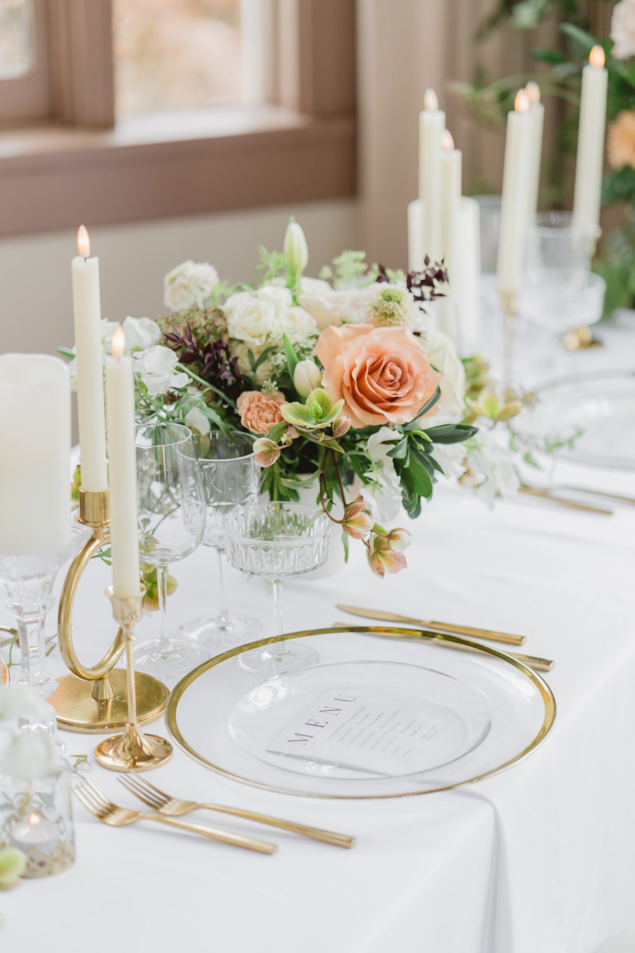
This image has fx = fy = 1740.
Next: overall length of the tall white candle seen at (123, 468). (Unit: m) A rough figure will do. Use a full sentence.
A ruler laid along the tall white candle seen at (123, 468) would read about 0.2 metres.
Next: overall length of the clear glass charger plate seen at (363, 715). (Unit: m) A rough figure will do. Use a full sentence.
A ruler laid along the clear glass charger plate seen at (363, 715) would read about 0.3 metres.
Next: overall length of the gold candle holder seen at (102, 680). (Unit: m) A rough figure will do. Use a full sentence.
A ruler laid along the gold candle holder seen at (102, 680) would read about 0.2 metres.
Next: overall length of the gold fork seen at (192, 805). (Unit: m) A rough figure will do. Use a full sentence.
A ruler laid along the gold fork seen at (192, 805) would read about 0.2 metres.
As seen in the photo, which lies farther from the camera: the tall white candle seen at (123, 468) or the gold candle holder seen at (102, 680)? Use a full sentence.
For the tall white candle seen at (123, 468) versus the gold candle holder seen at (102, 680), the deeper object is the gold candle holder.
